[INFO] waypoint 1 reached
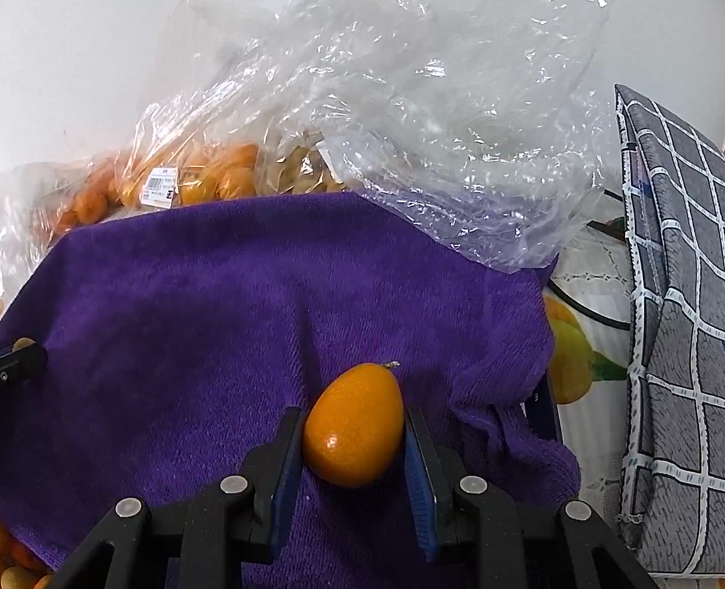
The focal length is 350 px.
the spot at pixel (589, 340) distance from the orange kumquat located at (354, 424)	13 cm.
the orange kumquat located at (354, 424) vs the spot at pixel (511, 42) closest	The orange kumquat located at (354, 424).
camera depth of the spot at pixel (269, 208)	20 cm.
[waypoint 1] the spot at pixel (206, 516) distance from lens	6 cm.
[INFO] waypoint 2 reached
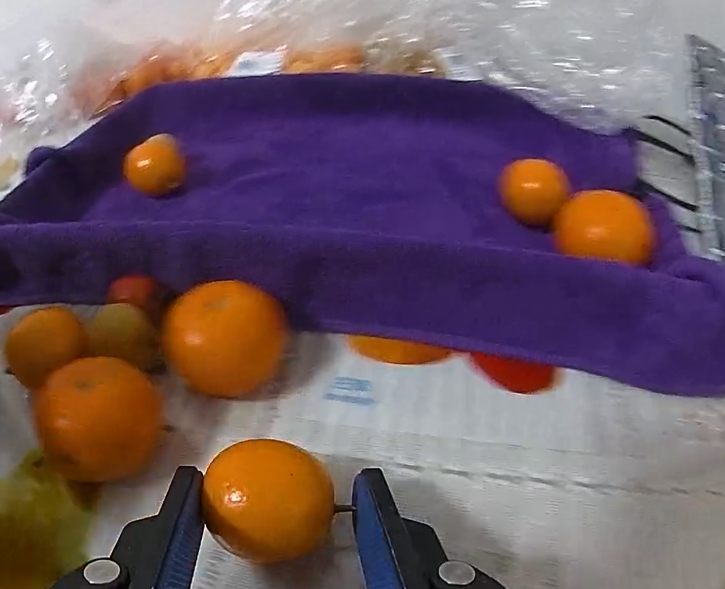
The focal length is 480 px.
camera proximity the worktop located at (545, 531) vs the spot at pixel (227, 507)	The spot at pixel (227, 507).
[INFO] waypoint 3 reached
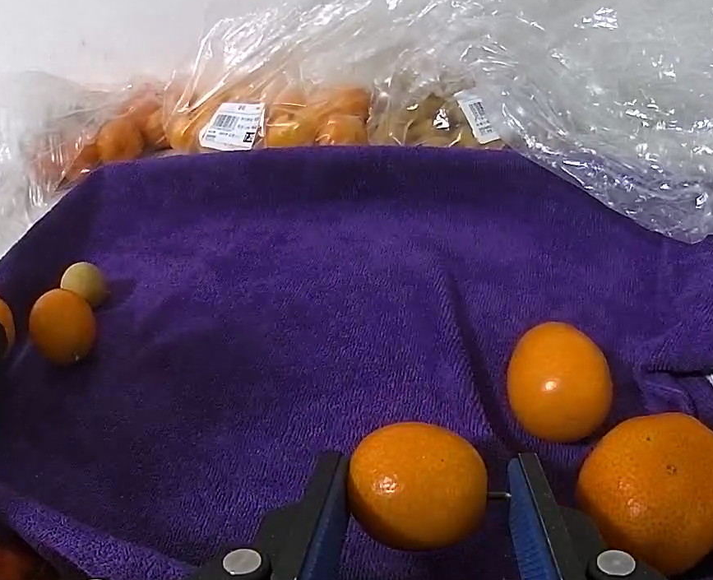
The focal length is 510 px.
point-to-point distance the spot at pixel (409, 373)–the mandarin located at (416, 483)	7 cm.
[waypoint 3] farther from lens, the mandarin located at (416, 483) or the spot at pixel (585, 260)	The spot at pixel (585, 260).
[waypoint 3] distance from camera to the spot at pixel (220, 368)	19 cm.
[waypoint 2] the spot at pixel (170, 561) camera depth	7 cm.
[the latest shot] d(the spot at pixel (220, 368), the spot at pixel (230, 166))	13 cm.
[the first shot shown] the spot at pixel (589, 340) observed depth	15 cm.
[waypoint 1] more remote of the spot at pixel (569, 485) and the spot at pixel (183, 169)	The spot at pixel (183, 169).
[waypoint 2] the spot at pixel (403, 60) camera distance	36 cm.
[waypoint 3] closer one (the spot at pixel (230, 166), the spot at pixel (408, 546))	The spot at pixel (408, 546).
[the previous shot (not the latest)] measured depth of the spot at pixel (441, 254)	16 cm.
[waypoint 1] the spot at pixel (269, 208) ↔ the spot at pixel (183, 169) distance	13 cm.
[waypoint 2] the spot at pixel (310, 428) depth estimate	15 cm.
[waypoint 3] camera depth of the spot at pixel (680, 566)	9 cm.
